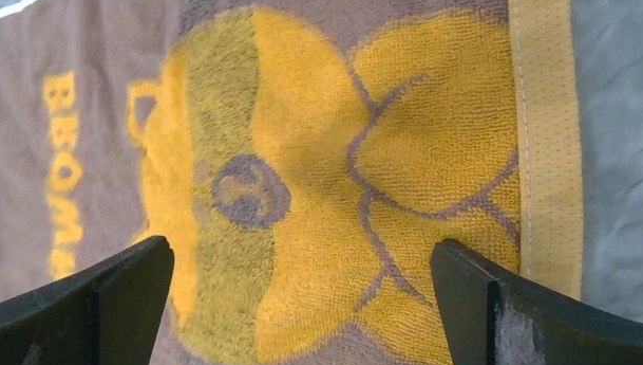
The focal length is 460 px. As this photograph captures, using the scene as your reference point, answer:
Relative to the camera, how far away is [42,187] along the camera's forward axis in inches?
12.34

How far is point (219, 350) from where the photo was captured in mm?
216

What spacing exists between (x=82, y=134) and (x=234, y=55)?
135 mm

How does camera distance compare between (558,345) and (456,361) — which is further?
(456,361)

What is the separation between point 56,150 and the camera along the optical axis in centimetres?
30.1

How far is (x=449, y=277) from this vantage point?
129 millimetres

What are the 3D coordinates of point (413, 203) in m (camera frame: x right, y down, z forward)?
(0.032, 0.007, 0.158)

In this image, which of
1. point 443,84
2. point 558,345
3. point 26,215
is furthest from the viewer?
point 26,215

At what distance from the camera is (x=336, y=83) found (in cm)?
17.5

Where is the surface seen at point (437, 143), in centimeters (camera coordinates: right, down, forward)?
(3.8, -1.3, 15.2)

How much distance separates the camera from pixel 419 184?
15.6 centimetres

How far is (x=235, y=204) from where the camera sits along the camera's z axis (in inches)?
8.16

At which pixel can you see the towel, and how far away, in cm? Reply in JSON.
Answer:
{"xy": [307, 151], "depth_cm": 18.3}

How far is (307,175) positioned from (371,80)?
0.045 metres

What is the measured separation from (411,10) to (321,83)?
42 mm

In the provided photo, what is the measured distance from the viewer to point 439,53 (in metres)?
0.151

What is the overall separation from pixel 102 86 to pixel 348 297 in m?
0.194

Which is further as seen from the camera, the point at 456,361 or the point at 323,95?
the point at 323,95
